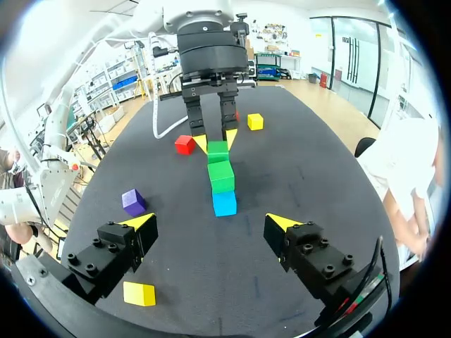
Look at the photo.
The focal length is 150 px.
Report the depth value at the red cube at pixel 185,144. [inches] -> Approx. 11.6 in
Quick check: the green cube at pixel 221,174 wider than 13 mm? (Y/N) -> Y
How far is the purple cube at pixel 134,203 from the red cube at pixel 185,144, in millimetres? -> Approx. 153 mm
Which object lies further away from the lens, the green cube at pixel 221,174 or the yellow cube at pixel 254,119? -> The yellow cube
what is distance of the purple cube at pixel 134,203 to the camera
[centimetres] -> Approx. 20.1 cm
